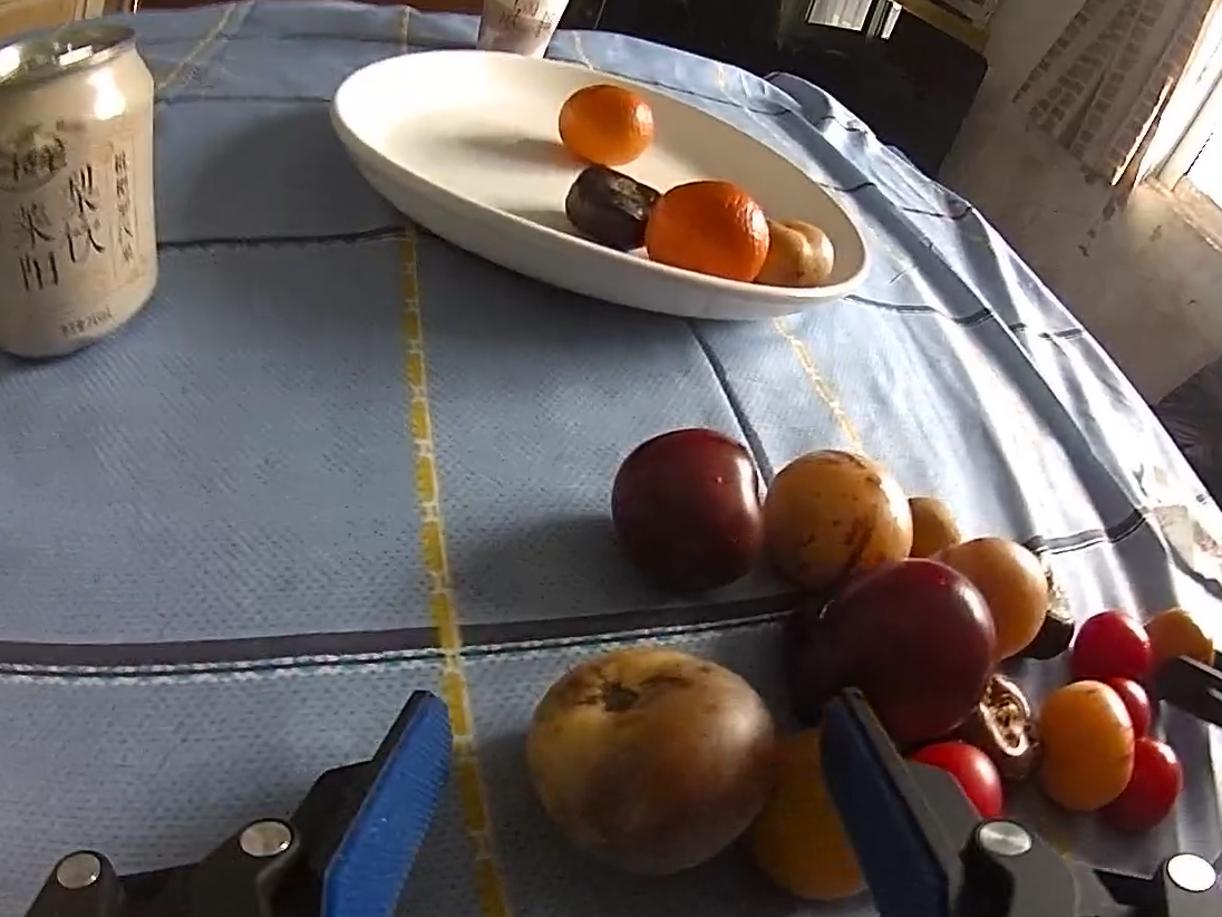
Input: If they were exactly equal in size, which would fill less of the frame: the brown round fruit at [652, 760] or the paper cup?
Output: the paper cup
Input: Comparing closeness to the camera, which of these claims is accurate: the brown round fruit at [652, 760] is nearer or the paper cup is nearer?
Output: the brown round fruit is nearer
